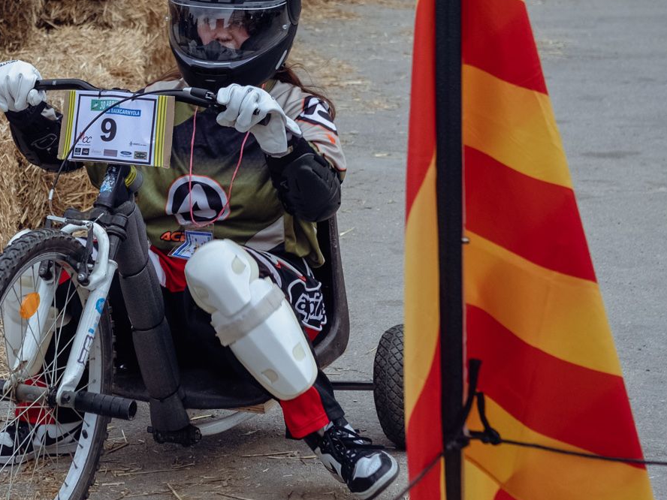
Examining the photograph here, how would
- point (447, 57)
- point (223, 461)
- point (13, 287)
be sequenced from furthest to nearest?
point (223, 461) → point (13, 287) → point (447, 57)

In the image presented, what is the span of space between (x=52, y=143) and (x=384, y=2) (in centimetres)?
1069

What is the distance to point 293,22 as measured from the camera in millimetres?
4377

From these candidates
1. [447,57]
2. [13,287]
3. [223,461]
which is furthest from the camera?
[223,461]

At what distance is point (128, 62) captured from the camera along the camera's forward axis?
7850 millimetres

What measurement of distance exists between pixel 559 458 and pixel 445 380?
12.2 inches

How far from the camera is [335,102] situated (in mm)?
10135

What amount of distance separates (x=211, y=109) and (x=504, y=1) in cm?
159

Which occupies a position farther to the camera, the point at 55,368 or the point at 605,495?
the point at 55,368

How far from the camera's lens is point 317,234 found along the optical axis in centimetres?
454

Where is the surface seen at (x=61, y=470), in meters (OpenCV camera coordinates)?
(-0.77, 0.63, 4.48)

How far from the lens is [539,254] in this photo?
270cm

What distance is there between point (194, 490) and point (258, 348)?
58 cm

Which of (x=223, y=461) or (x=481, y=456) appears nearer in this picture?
(x=481, y=456)

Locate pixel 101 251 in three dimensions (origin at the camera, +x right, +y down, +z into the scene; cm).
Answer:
(-59, 1, 400)

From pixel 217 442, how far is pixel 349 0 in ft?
33.3

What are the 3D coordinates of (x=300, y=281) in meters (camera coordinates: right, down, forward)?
(-0.09, 0.09, 4.45)

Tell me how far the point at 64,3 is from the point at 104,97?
206 inches

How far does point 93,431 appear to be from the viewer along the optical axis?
418 cm

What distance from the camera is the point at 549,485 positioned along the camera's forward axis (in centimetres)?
281

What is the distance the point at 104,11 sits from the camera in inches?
354

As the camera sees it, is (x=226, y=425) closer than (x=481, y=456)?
No

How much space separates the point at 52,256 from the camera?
12.8 ft
